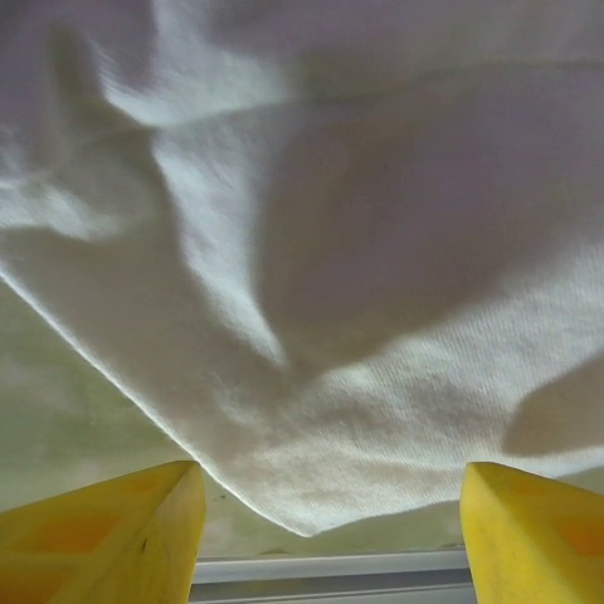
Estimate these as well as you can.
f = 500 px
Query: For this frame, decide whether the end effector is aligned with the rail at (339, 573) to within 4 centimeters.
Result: No
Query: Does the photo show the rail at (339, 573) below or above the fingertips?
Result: Below
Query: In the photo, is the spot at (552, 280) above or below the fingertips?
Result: Above
